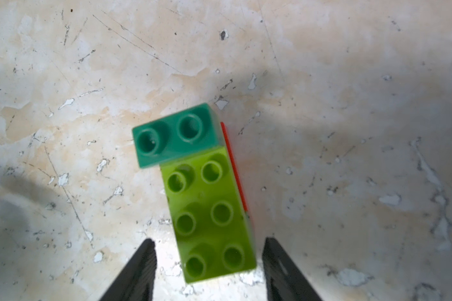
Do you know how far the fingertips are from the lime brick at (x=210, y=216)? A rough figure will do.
2 cm
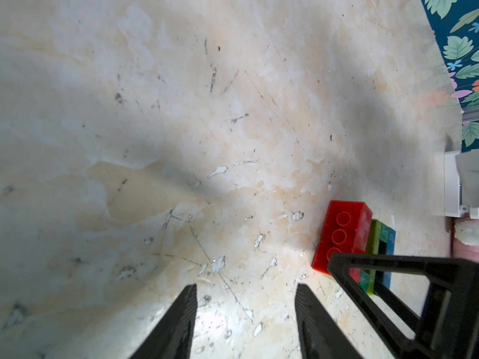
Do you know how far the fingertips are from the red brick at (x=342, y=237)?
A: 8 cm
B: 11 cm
B
